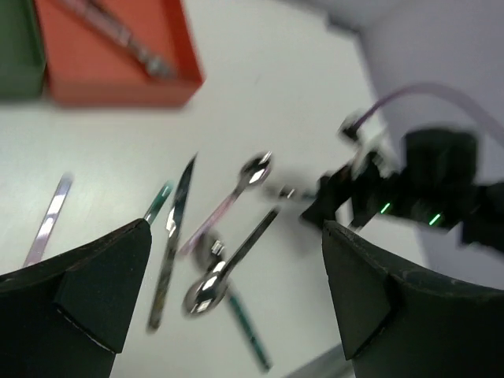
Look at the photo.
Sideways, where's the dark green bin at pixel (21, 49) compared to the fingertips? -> Left: 25.3 cm
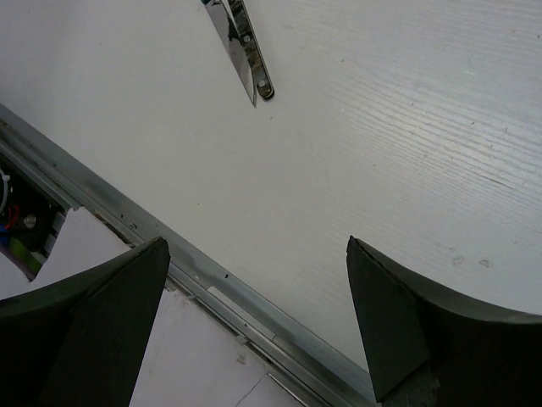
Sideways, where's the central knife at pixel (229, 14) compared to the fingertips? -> Left: 3.5 cm
